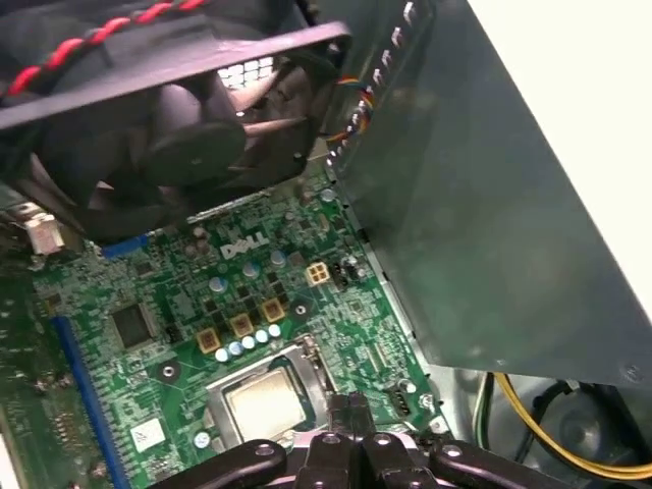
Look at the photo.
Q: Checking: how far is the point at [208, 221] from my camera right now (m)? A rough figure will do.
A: 0.23 m
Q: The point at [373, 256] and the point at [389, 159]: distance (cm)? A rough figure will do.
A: 8 cm
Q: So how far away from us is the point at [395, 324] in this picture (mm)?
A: 235 mm
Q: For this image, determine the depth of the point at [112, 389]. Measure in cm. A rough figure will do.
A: 20 cm
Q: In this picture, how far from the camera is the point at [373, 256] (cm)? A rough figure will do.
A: 25 cm
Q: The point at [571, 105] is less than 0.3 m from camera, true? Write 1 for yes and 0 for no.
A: 1
